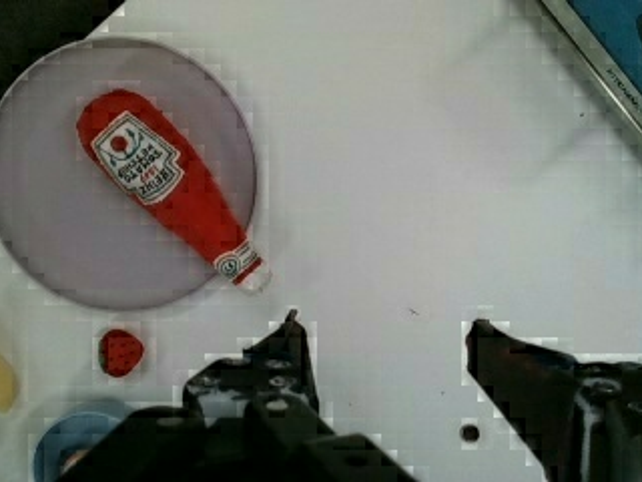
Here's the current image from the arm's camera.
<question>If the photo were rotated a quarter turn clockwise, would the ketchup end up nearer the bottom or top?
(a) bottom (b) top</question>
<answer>(b)</answer>
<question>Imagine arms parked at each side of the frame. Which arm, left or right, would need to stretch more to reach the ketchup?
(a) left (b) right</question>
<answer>(b)</answer>
